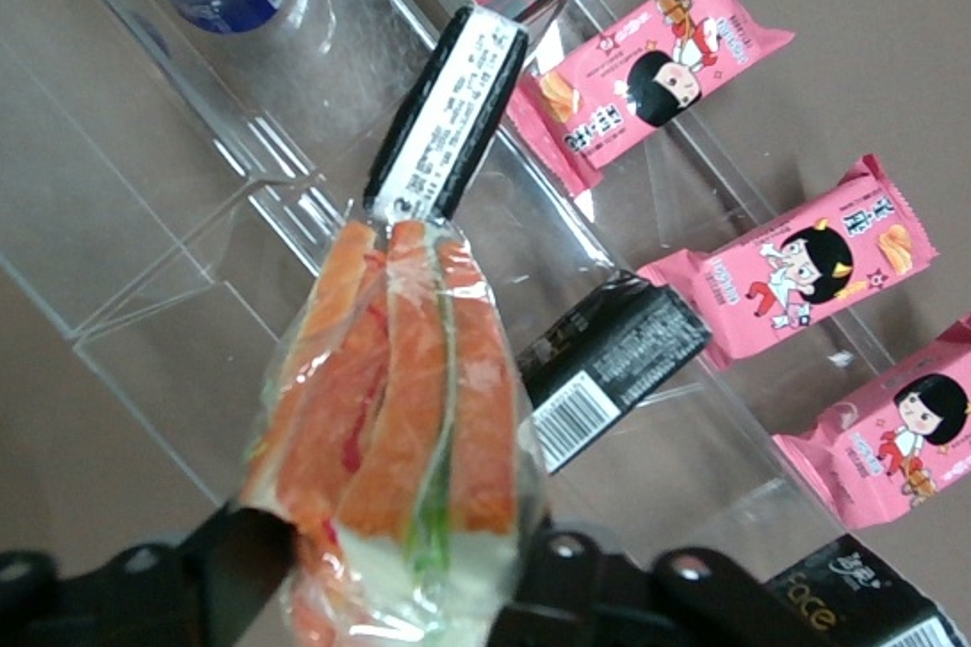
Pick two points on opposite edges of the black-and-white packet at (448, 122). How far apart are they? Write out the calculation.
Real span ≈ 3.1 cm
Edge pixels: (404, 101), (491, 144)
Span in pixels = √((491 − 404)² + (144 − 101)²) = 97 px
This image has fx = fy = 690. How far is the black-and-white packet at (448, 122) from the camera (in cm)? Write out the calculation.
Depth = focal length × real span / span in pixels = 690 × 3.1 / 97 = 22.1 cm
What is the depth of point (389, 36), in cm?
34.6
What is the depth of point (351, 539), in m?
0.121
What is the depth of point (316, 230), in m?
0.353
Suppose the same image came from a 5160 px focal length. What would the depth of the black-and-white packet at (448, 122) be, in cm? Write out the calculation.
Depth = focal length × real span / span in pixels = 5160 × 3.1 / 97 = 164.9 cm
